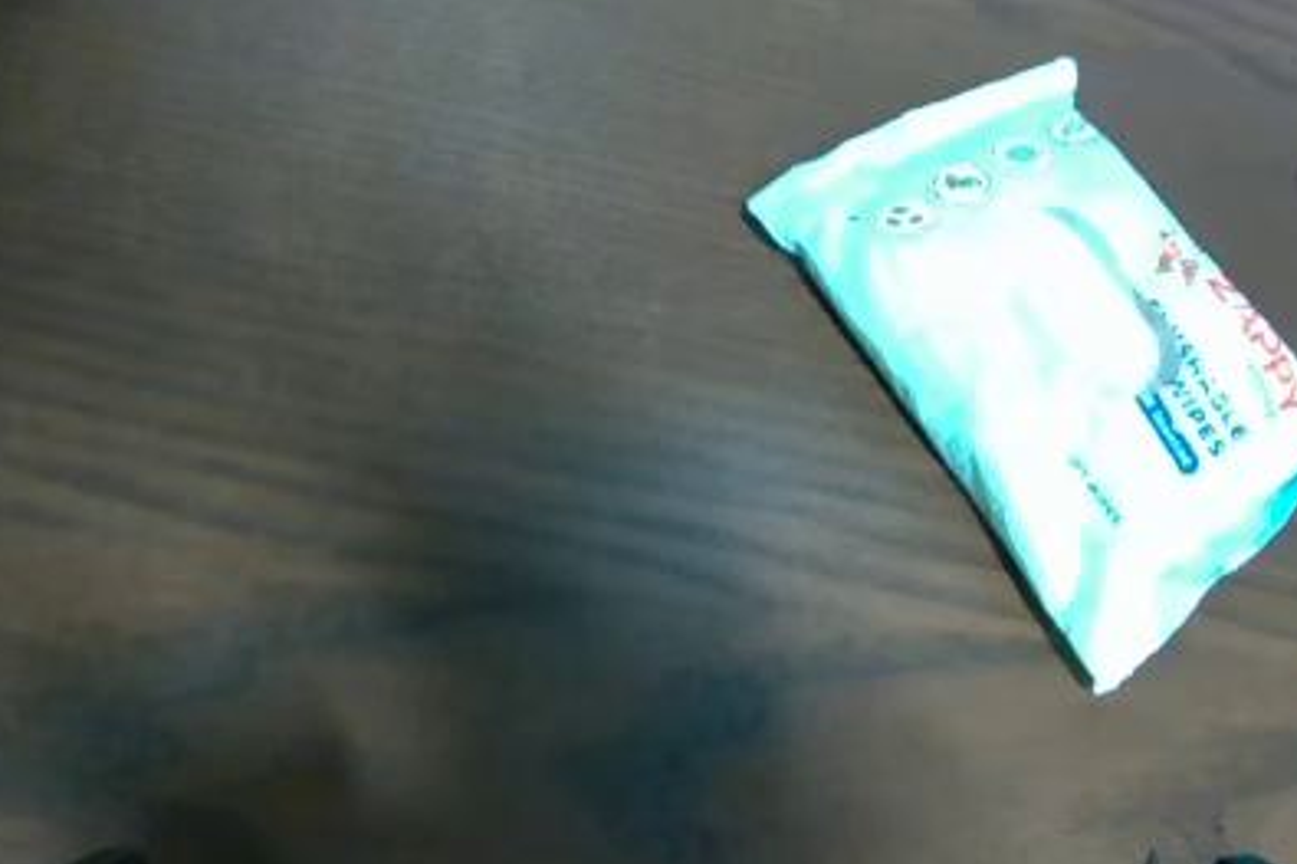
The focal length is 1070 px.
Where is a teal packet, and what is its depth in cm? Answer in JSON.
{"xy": [1131, 422], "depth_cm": 20.4}
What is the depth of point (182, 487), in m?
0.191
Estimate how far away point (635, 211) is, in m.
0.238
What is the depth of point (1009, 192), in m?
0.221
